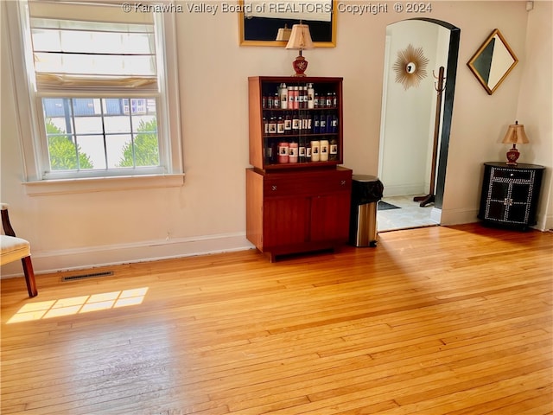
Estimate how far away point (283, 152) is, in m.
4.18
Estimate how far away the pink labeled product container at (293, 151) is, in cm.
419.5
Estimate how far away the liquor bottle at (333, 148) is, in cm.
437.1
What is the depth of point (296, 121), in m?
4.19
